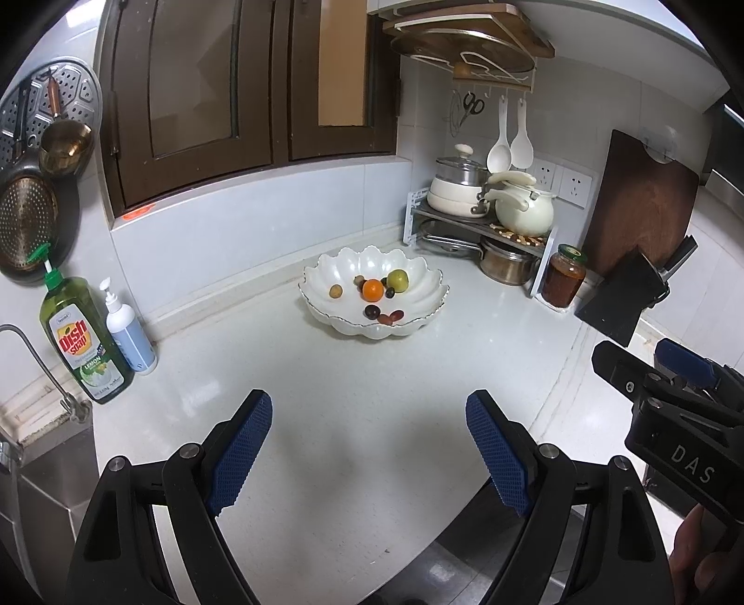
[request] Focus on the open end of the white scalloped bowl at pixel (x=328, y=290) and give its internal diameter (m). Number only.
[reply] 0.26
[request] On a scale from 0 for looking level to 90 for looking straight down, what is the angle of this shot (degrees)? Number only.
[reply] 35
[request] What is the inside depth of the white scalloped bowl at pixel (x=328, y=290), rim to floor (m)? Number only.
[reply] 0.06
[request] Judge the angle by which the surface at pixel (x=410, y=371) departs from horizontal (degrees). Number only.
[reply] 0
